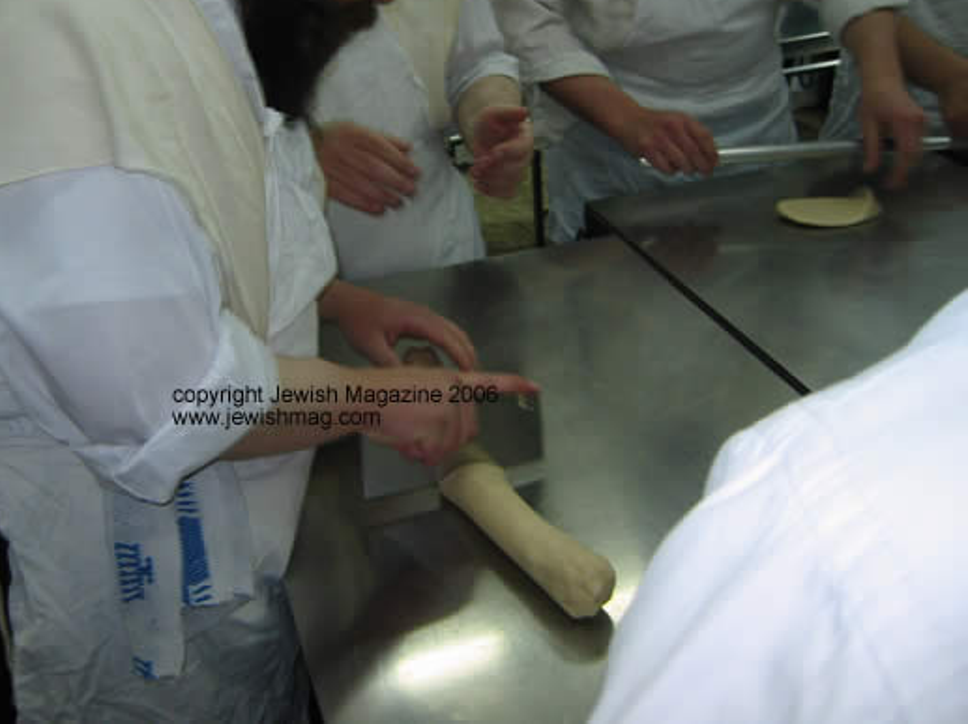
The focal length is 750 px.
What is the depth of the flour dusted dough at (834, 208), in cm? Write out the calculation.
Edge pixels: (779, 216), (879, 202)
Real size ~ 17.5 cm
Size in the image = sqrt((879 - 779)**2 + (216 - 202)**2) = 101 px
Depth = focal length * real size / size in the image = 750 * 17.5 / 101 = 130.0 cm
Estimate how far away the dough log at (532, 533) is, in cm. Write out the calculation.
Edge pixels: (451, 465), (606, 604)
Real size ~ 19.9 cm
Size in the image = sqrt((606 - 451)**2 + (604 - 465)**2) = 208 px
Depth = focal length * real size / size in the image = 750 * 19.9 / 208 = 71.8 cm
